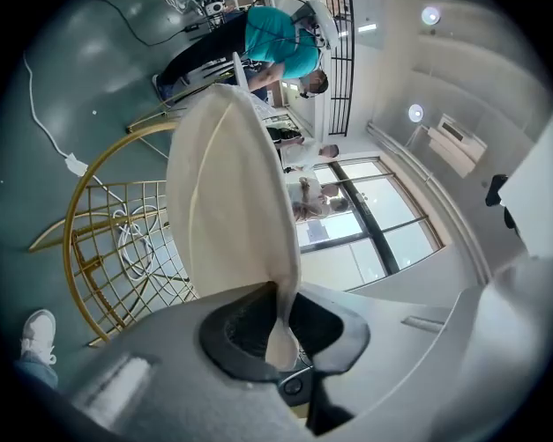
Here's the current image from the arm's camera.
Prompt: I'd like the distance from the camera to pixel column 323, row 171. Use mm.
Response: I'd estimate 3779 millimetres.

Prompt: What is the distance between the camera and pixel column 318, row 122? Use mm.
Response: Pixel column 318, row 122 sits about 3536 millimetres away.

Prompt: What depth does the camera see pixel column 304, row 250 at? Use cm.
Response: Around 256.1 centimetres.

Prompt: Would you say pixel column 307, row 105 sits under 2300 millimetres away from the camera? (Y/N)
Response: N

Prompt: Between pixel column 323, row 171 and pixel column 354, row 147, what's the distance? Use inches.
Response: roughly 57.4 inches

